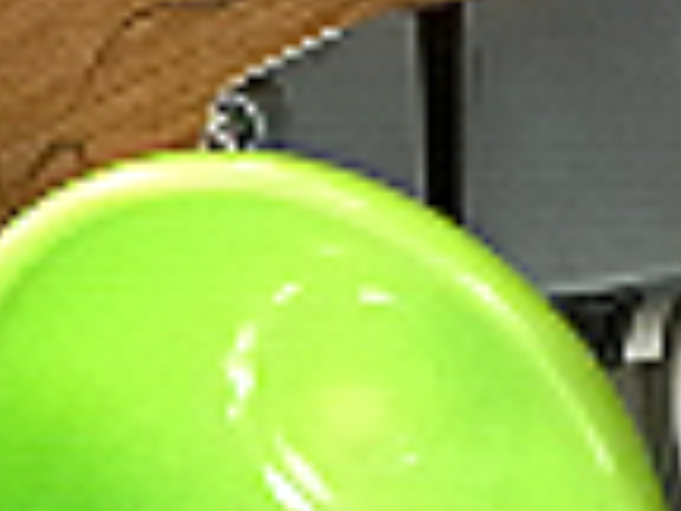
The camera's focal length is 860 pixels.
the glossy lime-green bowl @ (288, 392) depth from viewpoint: 17 centimeters.
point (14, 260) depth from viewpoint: 16 centimeters.
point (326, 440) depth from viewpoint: 17 centimeters.
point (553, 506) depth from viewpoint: 14 centimeters.
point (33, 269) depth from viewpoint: 16 centimeters.
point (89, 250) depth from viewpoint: 16 centimeters.
